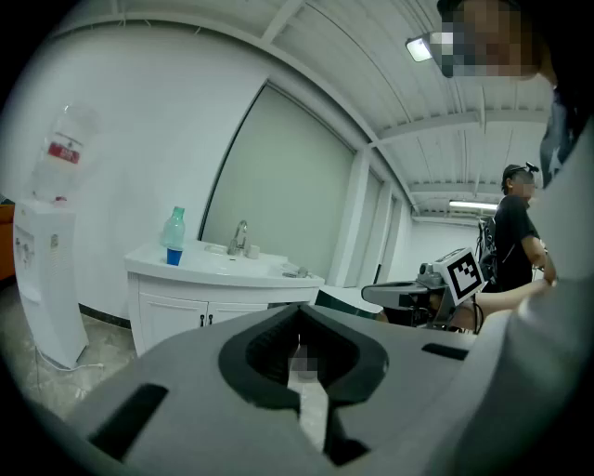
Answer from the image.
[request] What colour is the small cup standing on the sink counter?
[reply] Blue.
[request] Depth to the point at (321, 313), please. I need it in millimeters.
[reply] 89 mm
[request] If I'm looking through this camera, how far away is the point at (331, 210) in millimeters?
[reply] 1788 mm
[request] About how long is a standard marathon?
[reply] A standard marathon is about 42.2 kilometres long.
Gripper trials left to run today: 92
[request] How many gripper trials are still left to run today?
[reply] There are 92 gripper trials left to run today.
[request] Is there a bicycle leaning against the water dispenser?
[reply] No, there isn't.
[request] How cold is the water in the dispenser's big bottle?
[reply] Can't tell from the photo.
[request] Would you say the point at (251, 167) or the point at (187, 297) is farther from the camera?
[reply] the point at (251, 167)
